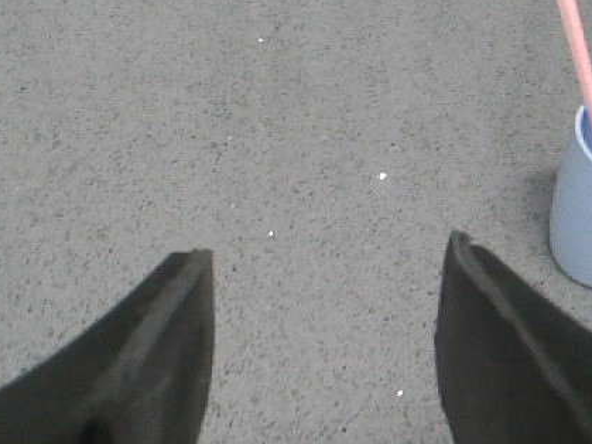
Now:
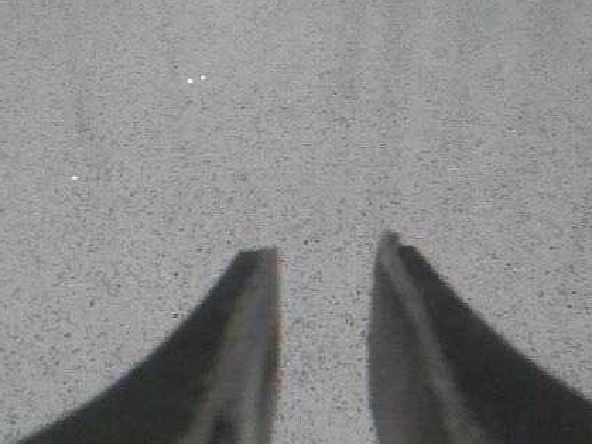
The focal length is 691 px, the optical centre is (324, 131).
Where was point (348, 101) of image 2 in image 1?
[220, 121]
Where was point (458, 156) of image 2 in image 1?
[337, 184]
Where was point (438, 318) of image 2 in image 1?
on the gripper
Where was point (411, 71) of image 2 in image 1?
[290, 76]
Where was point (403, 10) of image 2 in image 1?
out of view
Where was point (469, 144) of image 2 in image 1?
[349, 169]
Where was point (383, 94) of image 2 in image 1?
[259, 108]
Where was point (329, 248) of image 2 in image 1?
hidden
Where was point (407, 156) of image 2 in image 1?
[283, 189]
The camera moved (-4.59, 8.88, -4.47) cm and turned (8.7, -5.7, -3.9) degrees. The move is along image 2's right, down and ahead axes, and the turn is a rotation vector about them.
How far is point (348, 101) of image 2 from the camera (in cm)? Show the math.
Same point in image 1: (220, 121)
Lens distortion: small
With the camera's turn undone = (220, 121) rotated by (-8.7, 5.7, 3.9) degrees = (286, 221)
Shift in y = 221 - 101 = 120 px
Pixels from centre = 221 - 131 = 90 px
Depth = (focal length · move down - pixels from centre · move ahead) / shift = (691 · 8.88 - 90 · (-4.47)) / 120 = (6136.08 - (-402.3)) / 120 = 6538.38 / 120 = 54.5 cm
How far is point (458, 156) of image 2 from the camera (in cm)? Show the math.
Same point in image 1: (337, 184)
Lens distortion: small
With the camera's turn undone = (337, 184) rotated by (-8.7, 5.7, 3.9) degrees = (400, 296)
Shift in y = 296 - 156 = 140 px
Pixels from centre = 296 - 131 = 165 px
Depth = (focal length · move down - pixels from centre · move ahead) / shift = (691 · 8.88 - 165 · (-4.47)) / 140 = (6136.08 - (-737.55)) / 140 = 6873.63 / 140 = 49.1 cm
